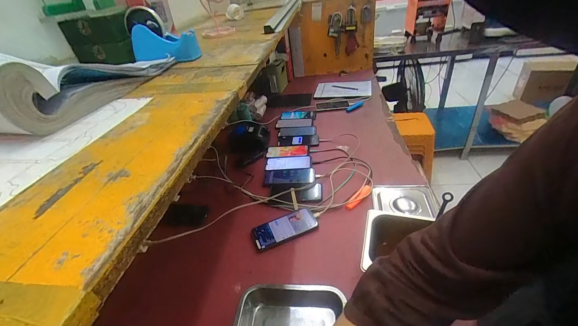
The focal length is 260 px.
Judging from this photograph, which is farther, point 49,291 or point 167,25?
point 167,25

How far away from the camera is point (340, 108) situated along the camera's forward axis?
1.292 meters

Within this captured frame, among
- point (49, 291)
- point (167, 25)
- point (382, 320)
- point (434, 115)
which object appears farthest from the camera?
point (434, 115)

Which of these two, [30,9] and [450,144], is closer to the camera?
[30,9]

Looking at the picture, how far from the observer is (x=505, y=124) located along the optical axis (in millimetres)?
1961

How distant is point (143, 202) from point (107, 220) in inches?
1.03

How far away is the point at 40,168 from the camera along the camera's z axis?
0.257m

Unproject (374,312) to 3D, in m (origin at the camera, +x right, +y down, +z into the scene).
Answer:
(0.098, 0.170, 0.301)

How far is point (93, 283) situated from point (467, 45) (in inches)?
83.55

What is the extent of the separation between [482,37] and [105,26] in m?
2.006

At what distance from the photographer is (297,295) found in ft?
1.740

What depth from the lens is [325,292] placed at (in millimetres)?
519

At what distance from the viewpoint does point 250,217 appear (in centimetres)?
73.1

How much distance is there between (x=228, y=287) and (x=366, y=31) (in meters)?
1.453

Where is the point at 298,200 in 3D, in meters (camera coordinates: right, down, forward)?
(0.027, 0.111, 0.786)

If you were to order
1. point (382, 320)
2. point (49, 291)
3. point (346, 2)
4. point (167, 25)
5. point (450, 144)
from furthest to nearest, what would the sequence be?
1. point (450, 144)
2. point (346, 2)
3. point (167, 25)
4. point (382, 320)
5. point (49, 291)

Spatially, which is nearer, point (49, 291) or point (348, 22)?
point (49, 291)

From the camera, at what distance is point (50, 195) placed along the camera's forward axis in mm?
224

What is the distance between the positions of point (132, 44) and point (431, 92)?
2469mm

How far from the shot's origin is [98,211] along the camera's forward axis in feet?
0.655

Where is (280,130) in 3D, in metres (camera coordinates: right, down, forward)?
(-0.036, -0.138, 1.132)

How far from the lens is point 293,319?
1.718 feet

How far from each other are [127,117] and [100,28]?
37.1 cm
